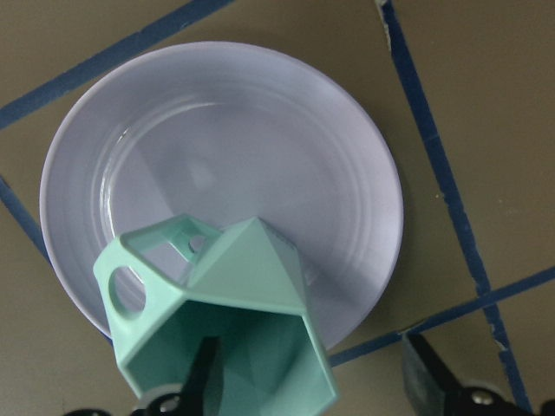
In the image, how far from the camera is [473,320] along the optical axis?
277mm

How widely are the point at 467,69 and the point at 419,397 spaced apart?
17.7 centimetres

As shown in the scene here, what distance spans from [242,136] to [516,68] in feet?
0.517

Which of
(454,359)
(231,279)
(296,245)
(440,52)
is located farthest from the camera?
(454,359)

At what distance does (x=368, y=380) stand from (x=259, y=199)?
0.159 m

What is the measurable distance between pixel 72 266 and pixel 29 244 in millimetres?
44

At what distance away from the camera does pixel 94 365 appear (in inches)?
11.25

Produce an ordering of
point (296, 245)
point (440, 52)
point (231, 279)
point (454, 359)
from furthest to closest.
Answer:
point (454, 359) → point (296, 245) → point (440, 52) → point (231, 279)

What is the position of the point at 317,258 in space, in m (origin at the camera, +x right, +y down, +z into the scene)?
(0.024, 0.031, 0.255)

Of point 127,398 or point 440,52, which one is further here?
point 127,398

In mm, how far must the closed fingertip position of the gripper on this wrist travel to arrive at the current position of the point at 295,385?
28

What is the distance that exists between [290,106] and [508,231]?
161 mm

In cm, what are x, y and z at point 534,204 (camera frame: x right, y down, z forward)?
(15.9, -0.3, 25.0)

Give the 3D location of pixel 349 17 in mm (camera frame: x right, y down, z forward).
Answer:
(37, -102, 214)

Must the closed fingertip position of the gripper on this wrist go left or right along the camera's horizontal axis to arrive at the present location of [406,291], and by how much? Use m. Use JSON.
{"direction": "right", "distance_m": 0.072}

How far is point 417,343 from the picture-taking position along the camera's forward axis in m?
0.140

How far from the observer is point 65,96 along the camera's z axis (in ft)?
0.742

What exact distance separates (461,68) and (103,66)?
0.650ft

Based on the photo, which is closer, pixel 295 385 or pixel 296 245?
pixel 295 385

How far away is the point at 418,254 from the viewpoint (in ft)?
0.854

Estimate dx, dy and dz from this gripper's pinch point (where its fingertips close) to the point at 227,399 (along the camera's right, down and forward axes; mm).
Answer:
(-36, 29, 22)

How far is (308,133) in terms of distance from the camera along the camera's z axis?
228mm

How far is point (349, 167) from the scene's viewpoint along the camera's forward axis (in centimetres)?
23.0

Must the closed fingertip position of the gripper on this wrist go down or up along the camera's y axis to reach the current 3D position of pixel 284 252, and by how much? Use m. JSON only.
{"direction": "up", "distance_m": 0.034}

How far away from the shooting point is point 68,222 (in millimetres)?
230

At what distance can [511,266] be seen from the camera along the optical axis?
0.264 m

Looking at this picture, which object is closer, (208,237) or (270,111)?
(270,111)
